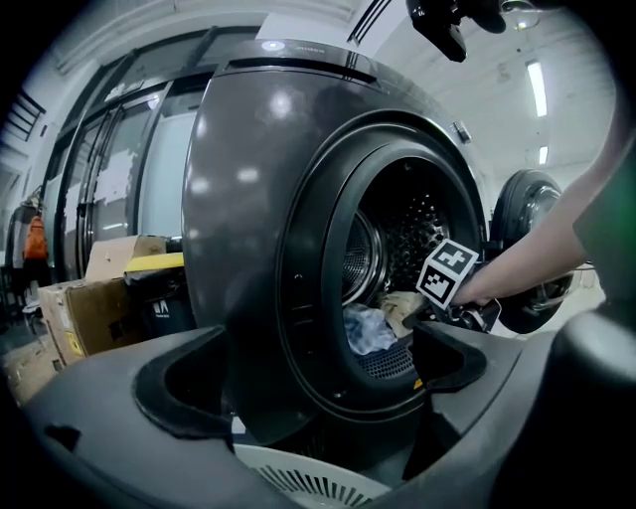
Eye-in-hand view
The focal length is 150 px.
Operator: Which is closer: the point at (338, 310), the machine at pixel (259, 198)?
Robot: The machine at pixel (259, 198)
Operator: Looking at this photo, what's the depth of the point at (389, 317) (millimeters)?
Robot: Around 304 millimeters
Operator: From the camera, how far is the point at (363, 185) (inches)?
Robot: Around 5.1 inches
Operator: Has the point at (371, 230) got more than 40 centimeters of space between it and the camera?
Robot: Yes
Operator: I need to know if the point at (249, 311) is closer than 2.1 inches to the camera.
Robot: No
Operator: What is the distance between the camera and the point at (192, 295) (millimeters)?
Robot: Around 84 millimeters
